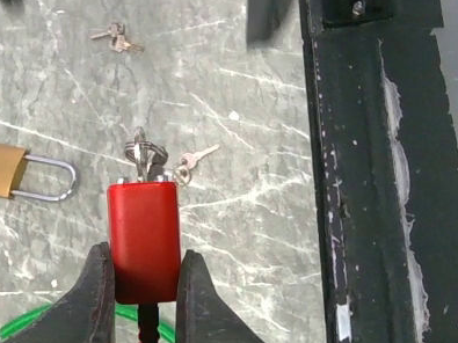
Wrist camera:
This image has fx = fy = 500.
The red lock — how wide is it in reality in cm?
Approximately 1.8cm.
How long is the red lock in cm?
I'd put the red lock at 3.0cm.
